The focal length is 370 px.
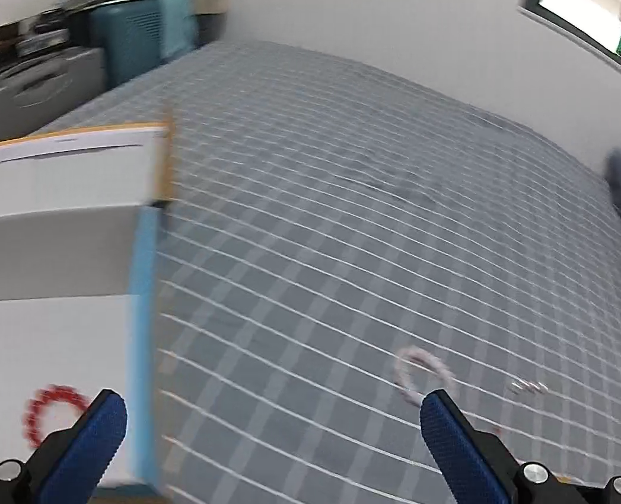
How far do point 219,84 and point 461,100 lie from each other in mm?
740

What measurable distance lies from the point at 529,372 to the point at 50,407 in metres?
0.537

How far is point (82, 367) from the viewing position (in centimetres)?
28.9

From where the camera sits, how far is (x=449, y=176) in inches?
29.29

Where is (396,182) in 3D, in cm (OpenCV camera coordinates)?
(16.4, -13.3, 67.5)

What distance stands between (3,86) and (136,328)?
2.698ft

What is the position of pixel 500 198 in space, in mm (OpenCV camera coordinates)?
(424, -129, 733)

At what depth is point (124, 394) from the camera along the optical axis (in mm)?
281

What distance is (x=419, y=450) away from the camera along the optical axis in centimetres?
29.4

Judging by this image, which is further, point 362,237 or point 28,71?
point 28,71

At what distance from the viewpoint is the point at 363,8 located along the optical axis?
97.5 centimetres

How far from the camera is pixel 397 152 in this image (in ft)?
2.542

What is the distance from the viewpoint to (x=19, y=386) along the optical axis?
25.4 cm

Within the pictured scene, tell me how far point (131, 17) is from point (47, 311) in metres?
0.924

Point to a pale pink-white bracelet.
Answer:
(422, 374)

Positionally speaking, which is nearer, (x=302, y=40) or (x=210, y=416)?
(x=210, y=416)

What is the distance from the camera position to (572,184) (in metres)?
0.843

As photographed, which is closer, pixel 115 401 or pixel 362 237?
pixel 115 401
